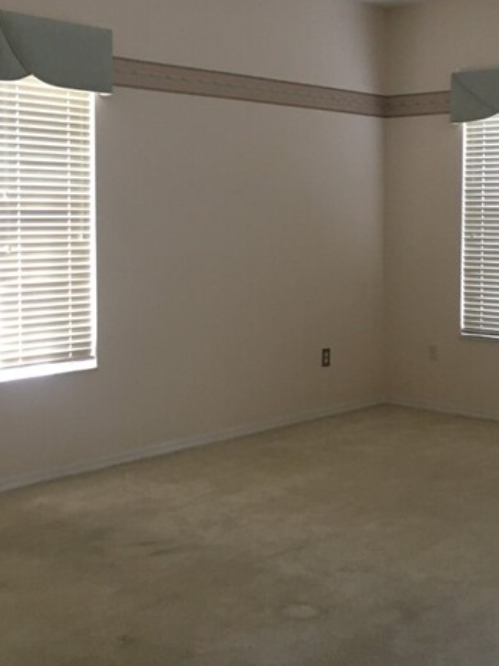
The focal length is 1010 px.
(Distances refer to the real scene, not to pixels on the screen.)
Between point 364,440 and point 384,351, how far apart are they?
1.29m

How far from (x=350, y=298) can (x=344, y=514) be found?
98.3 inches

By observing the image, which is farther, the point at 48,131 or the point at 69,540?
the point at 48,131

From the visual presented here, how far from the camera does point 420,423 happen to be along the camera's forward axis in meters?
6.47

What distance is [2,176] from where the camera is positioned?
4920 millimetres

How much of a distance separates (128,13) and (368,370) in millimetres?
3011

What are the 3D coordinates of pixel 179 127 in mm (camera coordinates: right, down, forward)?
(-398, -1164, 5670)

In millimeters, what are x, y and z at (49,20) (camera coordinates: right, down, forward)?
(-979, -1528, 4903)

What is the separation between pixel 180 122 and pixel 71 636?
3.16 meters

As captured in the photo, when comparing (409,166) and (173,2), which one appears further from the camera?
(409,166)

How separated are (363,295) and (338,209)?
0.65m

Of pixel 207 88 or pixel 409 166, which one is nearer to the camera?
pixel 207 88

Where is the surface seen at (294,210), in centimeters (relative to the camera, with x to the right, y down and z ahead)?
(28, -78, 640)

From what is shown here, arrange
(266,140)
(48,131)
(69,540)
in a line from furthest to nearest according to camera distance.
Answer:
(266,140)
(48,131)
(69,540)

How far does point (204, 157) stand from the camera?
5.82 meters

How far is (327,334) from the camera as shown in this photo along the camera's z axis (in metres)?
6.73

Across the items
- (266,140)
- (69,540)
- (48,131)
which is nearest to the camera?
(69,540)

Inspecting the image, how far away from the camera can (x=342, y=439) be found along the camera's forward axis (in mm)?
6068

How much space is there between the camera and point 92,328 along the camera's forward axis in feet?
17.6

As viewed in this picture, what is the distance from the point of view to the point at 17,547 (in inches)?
166

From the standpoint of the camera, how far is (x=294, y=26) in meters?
6.27

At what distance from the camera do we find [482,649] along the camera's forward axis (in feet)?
10.7

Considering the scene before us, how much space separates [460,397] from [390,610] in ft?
11.1
